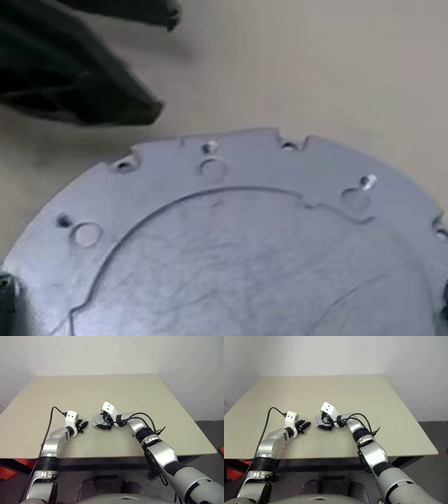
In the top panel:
relative depth the spot at pixel (50, 75) wrt the spot at pixel (321, 254): 0.035 metres
relative depth the spot at pixel (2, 20) wrt the spot at pixel (305, 236): 0.026 metres
relative depth the spot at pixel (10, 186) wrt the spot at pixel (61, 217): 0.050 metres
depth reading for the spot at pixel (93, 202): 0.108 metres
